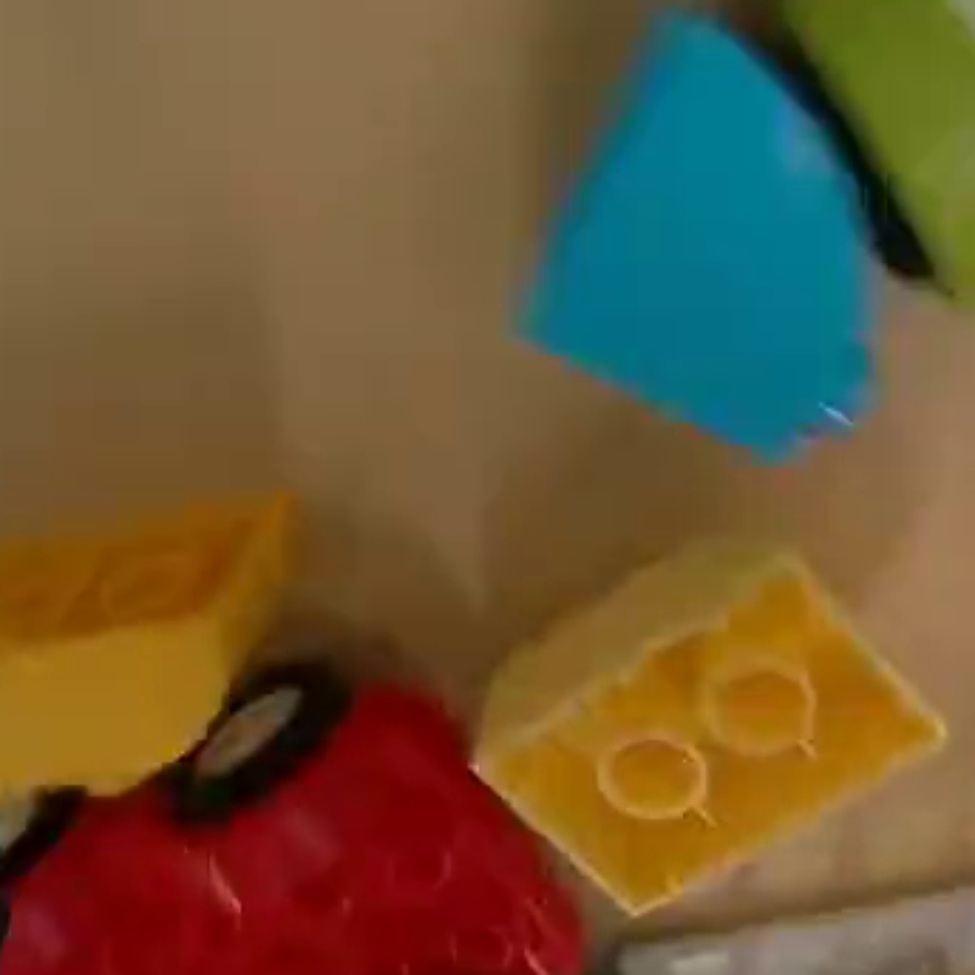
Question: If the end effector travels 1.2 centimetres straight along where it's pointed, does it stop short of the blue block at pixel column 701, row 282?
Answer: yes

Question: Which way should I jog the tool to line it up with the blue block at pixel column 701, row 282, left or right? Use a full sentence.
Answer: Relative to my fingers, the blue block at pixel column 701, row 282 is on my right.

